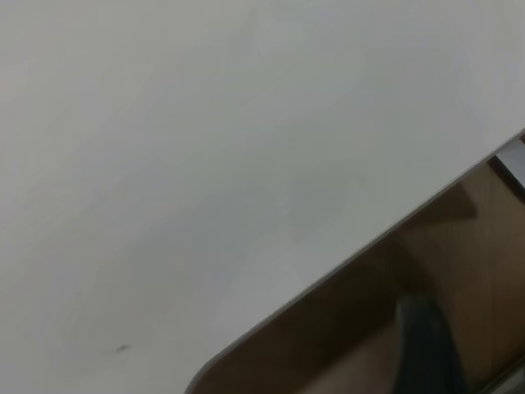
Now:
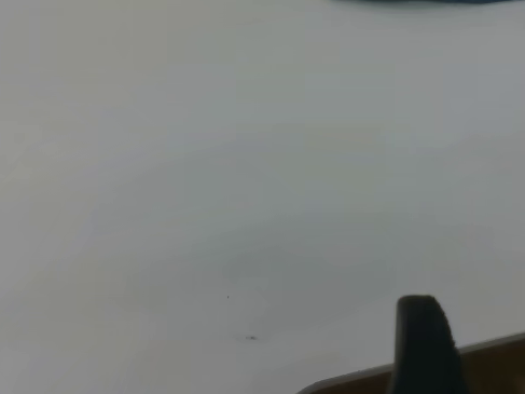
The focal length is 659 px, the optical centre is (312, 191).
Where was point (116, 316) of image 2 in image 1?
[7, 383]
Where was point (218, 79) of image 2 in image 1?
[12, 85]
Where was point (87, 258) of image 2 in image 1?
out of view
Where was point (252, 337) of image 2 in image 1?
[161, 346]
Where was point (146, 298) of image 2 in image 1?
[31, 352]
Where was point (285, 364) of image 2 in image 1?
[204, 359]
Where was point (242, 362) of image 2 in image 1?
[159, 375]
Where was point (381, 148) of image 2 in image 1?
[218, 105]
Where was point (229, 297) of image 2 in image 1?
[120, 316]
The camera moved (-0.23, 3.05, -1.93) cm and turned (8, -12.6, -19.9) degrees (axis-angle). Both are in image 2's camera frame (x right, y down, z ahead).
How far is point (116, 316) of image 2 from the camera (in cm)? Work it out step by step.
In image 1: (7, 383)
Lens distortion: small
Corrected for the turn = (7, 383) rotated by (-8, 12.6, 19.9) degrees = (100, 377)
Parallax in y = 377 - 316 = 61 px
Pixels from centre = 377 - 191 = 186 px
Depth = (focal length · move down - pixels from centre · move ahead) / parallax = (659 · 3.05 - 186 · (-1.93)) / 61 = (2009.95 - (-358.98)) / 61 = 2368.93 / 61 = 38.8 cm
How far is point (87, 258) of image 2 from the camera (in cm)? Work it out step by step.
In image 1: out of view, so can't triangulate
Estimated depth ≈ 40.8 cm
